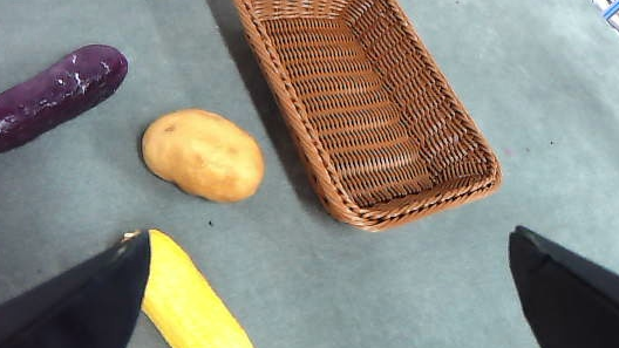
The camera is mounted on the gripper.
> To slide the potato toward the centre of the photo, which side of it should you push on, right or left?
Left
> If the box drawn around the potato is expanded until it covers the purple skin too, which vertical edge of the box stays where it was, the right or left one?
Right
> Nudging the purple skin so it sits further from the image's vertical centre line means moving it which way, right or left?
Left
